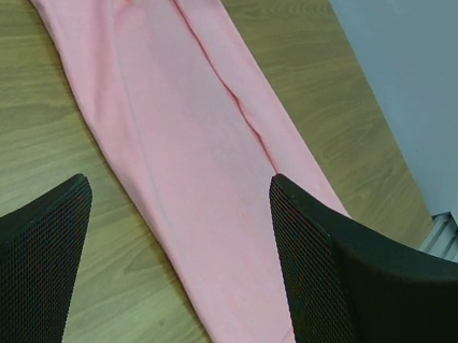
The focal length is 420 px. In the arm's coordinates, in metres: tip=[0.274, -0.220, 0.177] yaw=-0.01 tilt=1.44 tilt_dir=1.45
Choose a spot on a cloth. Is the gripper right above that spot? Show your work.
Cloth: pixel (188, 122)
Where the gripper would land: (16, 260)
Gap right in the image ≈ 0.136 m
Gap up in the image ≈ 0.149 m
Image right, in the arm's axes = (cos(yaw), sin(yaw)) = (cos(-0.01), sin(-0.01)) = (1.000, -0.010)
Image up, in the arm's axes = (-sin(yaw), cos(yaw)) = (0.010, 1.000)
Move = gap right × image right + gap up × image up = 0.136 × (1.000, -0.010) + 0.149 × (0.010, 1.000) = (0.137, 0.148) m
Goal = tip + move = (0.274, -0.220) + (0.137, 0.148) = (0.411, -0.072) m
Length of the move = √(0.137² + 0.148²) = 0.202 m
Lined up (within 0.02 m)? 0.202 ≥ 0.02, so no
